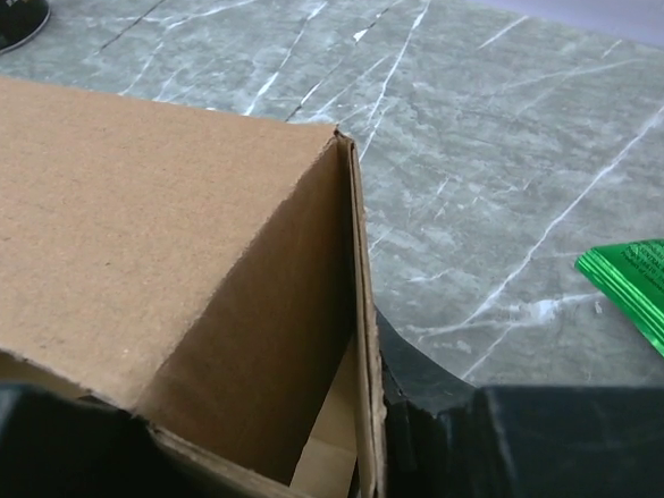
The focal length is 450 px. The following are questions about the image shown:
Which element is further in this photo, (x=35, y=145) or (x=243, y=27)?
(x=243, y=27)

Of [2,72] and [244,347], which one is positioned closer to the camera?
[244,347]

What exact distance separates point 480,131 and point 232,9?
0.938 feet

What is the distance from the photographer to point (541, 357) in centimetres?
25.2

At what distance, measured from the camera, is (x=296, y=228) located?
0.089m

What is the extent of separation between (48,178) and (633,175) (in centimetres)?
34.7

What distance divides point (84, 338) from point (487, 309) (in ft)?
0.798

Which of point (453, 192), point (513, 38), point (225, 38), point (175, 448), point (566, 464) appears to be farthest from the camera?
point (225, 38)

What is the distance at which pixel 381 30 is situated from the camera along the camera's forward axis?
1.354 ft

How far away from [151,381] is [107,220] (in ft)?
0.117

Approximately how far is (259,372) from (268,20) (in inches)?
16.83

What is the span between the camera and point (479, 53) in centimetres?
38.5

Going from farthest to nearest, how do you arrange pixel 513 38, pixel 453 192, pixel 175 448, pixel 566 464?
pixel 513 38
pixel 453 192
pixel 175 448
pixel 566 464

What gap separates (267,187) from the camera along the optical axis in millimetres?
84

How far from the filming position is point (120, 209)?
0.083 meters

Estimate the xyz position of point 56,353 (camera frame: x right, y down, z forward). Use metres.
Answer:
(-0.040, 0.015, 0.064)

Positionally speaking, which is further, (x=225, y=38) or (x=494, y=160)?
(x=225, y=38)

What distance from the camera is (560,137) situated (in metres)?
0.331

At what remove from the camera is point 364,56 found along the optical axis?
0.397 m

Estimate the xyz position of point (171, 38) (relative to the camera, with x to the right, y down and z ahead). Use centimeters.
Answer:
(-15.7, -20.8, 43.6)

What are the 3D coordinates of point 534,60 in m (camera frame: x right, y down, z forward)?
(0.170, -0.159, 0.375)

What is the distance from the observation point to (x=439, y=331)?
0.264 m

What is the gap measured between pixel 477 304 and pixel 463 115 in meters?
0.160
